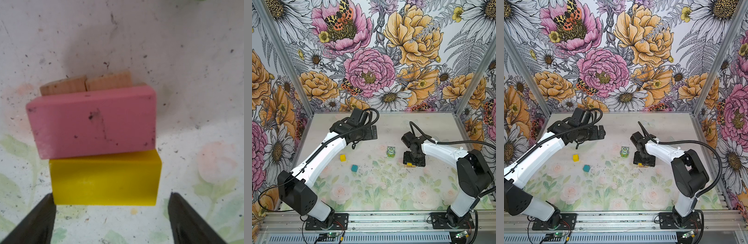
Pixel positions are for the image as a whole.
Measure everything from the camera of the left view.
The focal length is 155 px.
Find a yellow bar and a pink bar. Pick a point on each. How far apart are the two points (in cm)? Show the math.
Yellow bar: at (104, 177), depth ≈ 8.3 cm
Pink bar: at (91, 122), depth ≈ 7.3 cm
Difference across the image ≈ 2.8 cm
Depth difference = 8.3 - 7.3 = 1.0 cm
Straight-line distance = √(difference across the image² + depth difference²) = √(2.8² + 1.0²) = 3.0 cm
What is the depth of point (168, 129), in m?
0.125
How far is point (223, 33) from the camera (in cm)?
10.1
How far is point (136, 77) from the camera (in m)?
0.111
